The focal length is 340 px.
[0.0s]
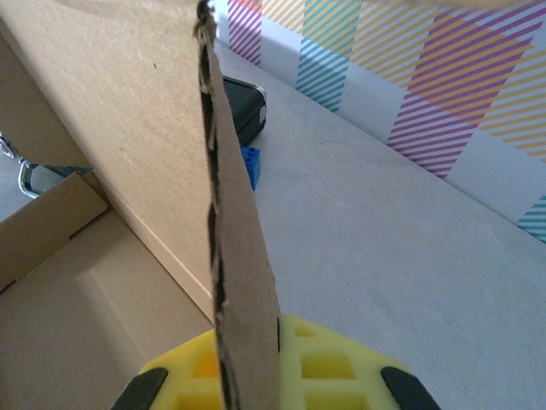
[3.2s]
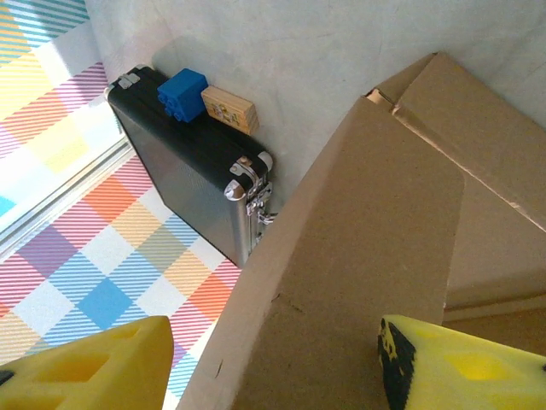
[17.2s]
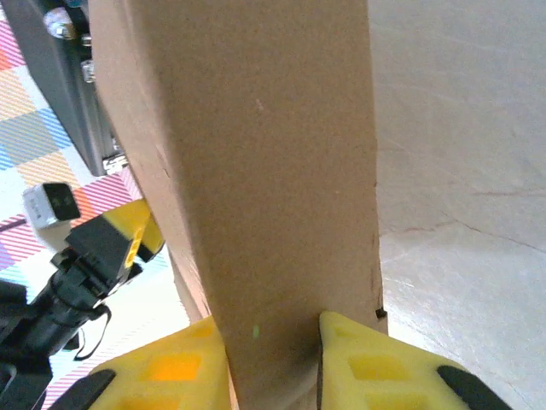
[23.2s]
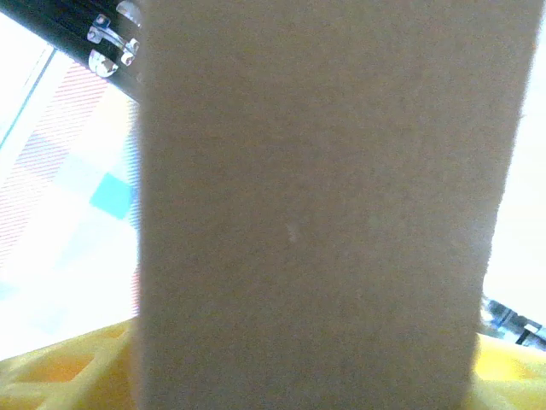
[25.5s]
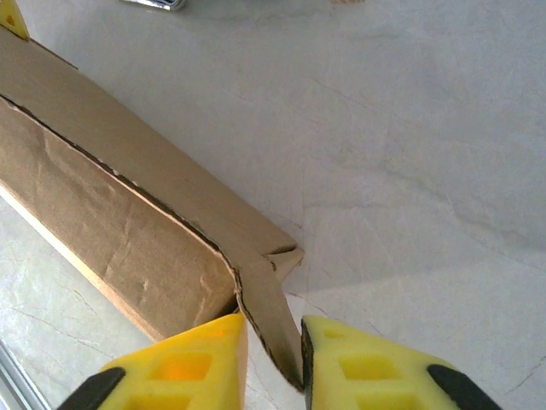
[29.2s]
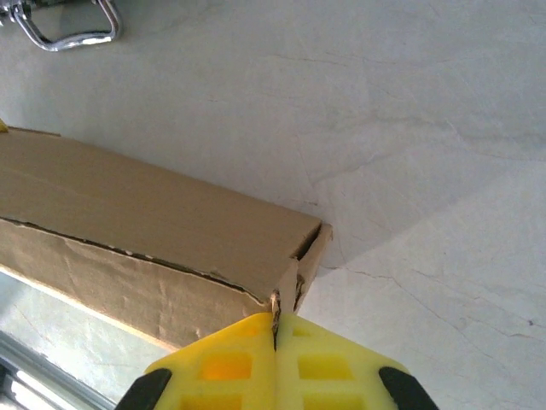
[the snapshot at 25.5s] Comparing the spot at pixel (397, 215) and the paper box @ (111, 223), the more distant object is the spot at pixel (397, 215).
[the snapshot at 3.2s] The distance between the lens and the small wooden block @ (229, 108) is 313 mm.
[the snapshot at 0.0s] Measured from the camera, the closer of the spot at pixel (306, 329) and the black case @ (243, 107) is the spot at pixel (306, 329).
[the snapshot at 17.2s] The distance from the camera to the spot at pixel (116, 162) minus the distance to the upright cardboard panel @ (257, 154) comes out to 374 mm.
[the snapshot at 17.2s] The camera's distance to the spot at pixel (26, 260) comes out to 678 mm.
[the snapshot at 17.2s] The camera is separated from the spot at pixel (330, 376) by 64 mm.
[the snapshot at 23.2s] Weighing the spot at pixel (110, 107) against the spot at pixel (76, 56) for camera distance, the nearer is the spot at pixel (76, 56).
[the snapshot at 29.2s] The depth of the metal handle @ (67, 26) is 329 mm.
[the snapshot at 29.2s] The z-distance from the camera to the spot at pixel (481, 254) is 243 mm.
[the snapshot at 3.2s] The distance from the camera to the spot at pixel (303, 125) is 280 mm.
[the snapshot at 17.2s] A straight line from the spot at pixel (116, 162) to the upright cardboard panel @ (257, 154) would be 427 mm long.
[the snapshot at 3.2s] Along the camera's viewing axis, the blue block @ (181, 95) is 319 mm out.
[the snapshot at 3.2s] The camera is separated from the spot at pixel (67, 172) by 729 mm.
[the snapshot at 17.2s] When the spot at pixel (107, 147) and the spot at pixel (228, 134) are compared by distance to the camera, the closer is the spot at pixel (228, 134).
